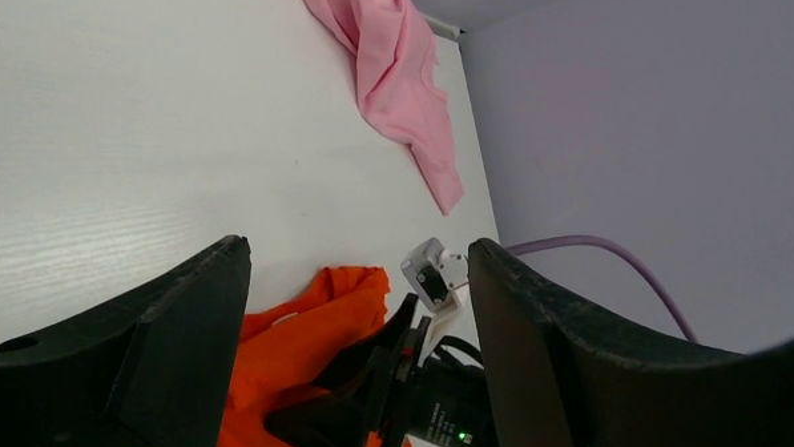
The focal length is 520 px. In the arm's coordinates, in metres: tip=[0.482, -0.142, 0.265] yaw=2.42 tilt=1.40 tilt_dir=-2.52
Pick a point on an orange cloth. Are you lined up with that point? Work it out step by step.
Orange cloth: pixel (283, 354)
Where the gripper would land if it went straight down: (9, 316)
Error right in the picture: about 0.185 m
Error up in the picture: about -0.009 m
Picture right, in the arm's axes = (cos(yaw), sin(yaw)) = (cos(2.42), sin(2.42)) = (-0.751, 0.661)
Picture up, in the arm's axes = (-sin(yaw), cos(yaw)) = (-0.661, -0.751)
Move = error right * picture right + error up * picture up = 0.185 * (-0.751, 0.661) + (-0.009) * (-0.661, -0.751) = (-0.133, 0.129) m
Target = tip + move = (0.482, -0.142) + (-0.133, 0.129) = (0.349, -0.013) m
Distance to move = sqrt((-0.133)^2 + 0.129^2) = 0.185 m
Lined up (within 0.02 m)? 0.185 >= 0.02, so no
